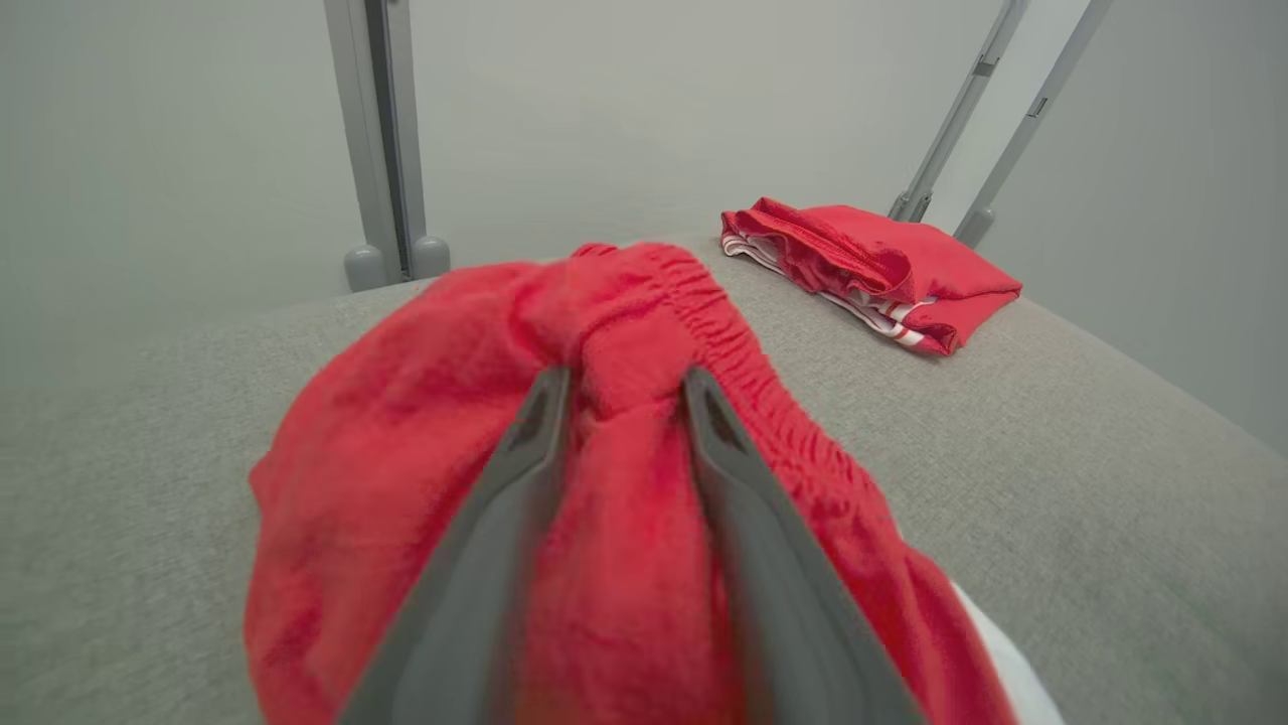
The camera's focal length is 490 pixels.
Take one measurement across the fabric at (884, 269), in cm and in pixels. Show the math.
Real size ≈ 18.6 cm
Edges: (757, 203), (983, 320)
Size in the image = √((983 − 757)² + (320 − 203)²) = 254 px
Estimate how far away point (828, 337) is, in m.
0.310
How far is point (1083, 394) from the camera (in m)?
0.324
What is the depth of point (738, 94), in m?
0.650
